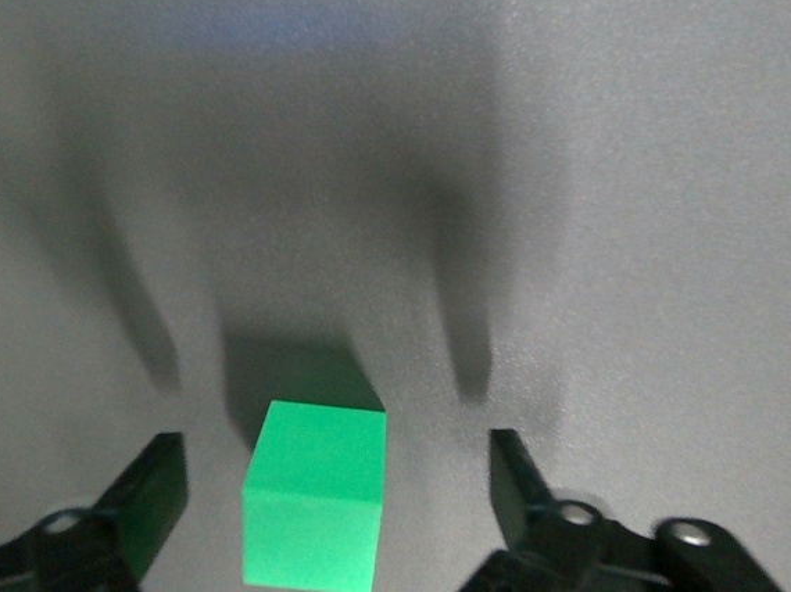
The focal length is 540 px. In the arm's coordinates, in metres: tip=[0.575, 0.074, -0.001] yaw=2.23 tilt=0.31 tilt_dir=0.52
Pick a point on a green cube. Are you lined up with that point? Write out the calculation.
Green cube: at (315, 480)
Spot straight below the gripper: (339, 468)
Gap right in the image: about -0.003 m
Gap up in the image: about 0.021 m, ignoring height (the point only appears below the landing spot because of the viewpoint)
Image right, in the arm's axes = (cos(yaw), sin(yaw)) = (cos(2.23), sin(2.23)) = (-0.612, 0.790)
Image up, in the arm's axes = (-sin(yaw), cos(yaw)) = (-0.790, -0.612)
Move = gap right * image right + gap up * image up = -0.003 * (-0.612, 0.790) + 0.021 * (-0.790, -0.612) = (-0.015, -0.015) m
New position = tip + move = (0.575, 0.074) + (-0.015, -0.015) = (0.560, 0.059) m
Distance to move = sqrt((-0.015)^2 + (-0.015)^2) = 0.021 m
Lined up (within 0.02 m)? 0.021 >= 0.02, so no
